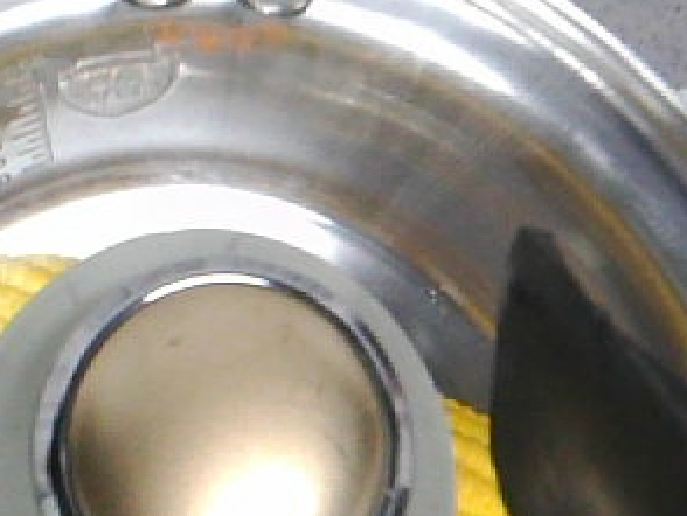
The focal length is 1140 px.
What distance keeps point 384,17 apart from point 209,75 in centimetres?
4.2

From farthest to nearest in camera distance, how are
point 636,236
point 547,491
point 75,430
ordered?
point 636,236 → point 75,430 → point 547,491

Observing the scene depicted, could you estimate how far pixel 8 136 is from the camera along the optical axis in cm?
25.0

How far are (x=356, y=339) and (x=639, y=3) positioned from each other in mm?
301

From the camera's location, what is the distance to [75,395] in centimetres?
14.0

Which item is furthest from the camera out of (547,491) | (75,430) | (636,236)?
(636,236)

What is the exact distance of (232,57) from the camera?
24.4 centimetres

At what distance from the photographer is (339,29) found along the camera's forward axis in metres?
0.237

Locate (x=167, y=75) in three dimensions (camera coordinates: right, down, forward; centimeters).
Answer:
(-3.9, -4.0, 24.8)

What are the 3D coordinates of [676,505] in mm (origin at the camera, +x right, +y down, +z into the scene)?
(24, 18, 89)

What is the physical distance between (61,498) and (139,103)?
0.433ft

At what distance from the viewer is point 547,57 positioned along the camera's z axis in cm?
23.2

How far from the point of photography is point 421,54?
0.778 feet

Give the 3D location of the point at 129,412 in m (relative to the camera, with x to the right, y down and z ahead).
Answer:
(-0.026, 0.018, 0.139)

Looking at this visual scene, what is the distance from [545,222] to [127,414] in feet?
0.428

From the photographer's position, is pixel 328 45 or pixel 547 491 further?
pixel 328 45

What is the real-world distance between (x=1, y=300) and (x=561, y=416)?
175mm

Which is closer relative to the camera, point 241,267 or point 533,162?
point 241,267

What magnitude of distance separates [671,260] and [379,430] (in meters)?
0.107

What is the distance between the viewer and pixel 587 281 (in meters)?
0.246

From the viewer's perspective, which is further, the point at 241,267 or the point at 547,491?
the point at 241,267

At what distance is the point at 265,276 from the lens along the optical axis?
0.484ft

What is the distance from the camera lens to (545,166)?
0.240 metres
